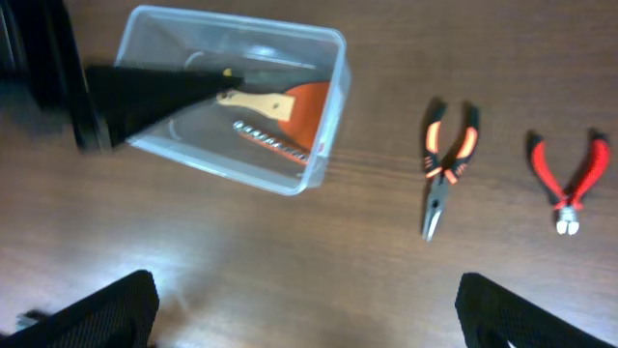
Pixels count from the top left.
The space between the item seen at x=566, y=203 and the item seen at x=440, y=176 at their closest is 2.1 inches.
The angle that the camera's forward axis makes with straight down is 19 degrees.
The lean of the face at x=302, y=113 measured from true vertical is 84 degrees.
